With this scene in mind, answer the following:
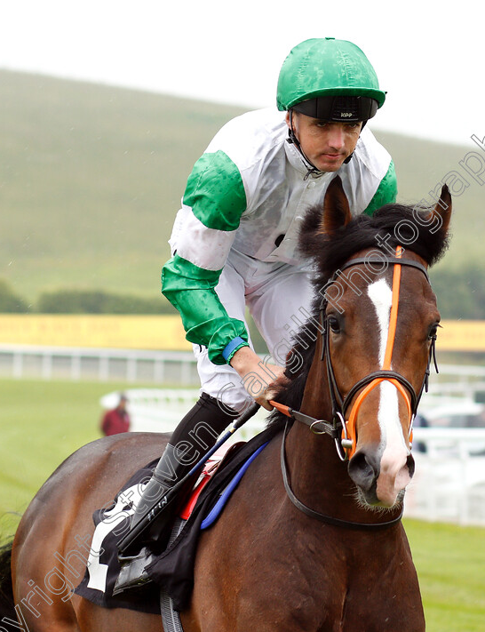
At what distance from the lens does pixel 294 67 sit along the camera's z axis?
5792mm

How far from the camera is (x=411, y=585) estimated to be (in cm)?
540

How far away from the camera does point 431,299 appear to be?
490 cm

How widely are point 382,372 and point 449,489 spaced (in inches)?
678

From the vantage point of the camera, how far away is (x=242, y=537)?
5.53 m

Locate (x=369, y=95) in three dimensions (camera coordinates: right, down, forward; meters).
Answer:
(0.41, -0.71, 5.69)

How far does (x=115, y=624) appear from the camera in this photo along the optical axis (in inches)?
268

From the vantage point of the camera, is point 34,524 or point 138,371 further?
point 138,371

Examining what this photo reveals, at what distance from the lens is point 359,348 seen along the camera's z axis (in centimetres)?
469

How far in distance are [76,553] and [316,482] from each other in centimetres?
258

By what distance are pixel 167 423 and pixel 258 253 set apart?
19.7 meters

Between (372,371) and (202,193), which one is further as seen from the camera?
(202,193)

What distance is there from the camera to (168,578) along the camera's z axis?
19.3 feet

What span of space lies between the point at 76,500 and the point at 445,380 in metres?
58.2

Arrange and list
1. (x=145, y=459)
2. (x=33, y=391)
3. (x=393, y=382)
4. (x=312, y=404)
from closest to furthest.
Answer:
(x=393, y=382)
(x=312, y=404)
(x=145, y=459)
(x=33, y=391)

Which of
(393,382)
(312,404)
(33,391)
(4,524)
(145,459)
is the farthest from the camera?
(33,391)

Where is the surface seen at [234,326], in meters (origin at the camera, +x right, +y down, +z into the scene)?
(-0.03, 0.04, 5.93)

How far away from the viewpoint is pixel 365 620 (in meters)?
5.12

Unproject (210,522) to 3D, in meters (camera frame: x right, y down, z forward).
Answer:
(-0.10, 0.68, 5.84)

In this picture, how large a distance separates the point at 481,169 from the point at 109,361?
57190mm

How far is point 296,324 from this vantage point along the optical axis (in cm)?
683

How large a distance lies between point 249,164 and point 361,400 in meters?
1.75

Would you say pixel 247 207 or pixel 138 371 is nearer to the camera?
pixel 247 207
